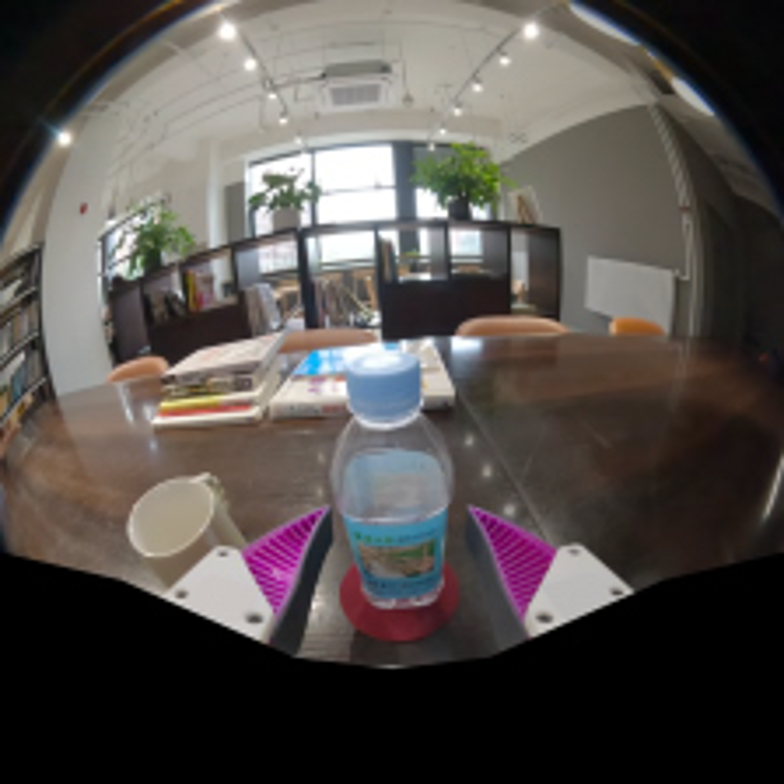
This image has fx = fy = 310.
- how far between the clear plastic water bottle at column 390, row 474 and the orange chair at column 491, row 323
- 0.833 m
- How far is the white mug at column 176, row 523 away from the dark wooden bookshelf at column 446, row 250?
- 1.667 m
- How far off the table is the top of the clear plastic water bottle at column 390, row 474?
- 0.178 m
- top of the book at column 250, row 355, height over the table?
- 0.082 m
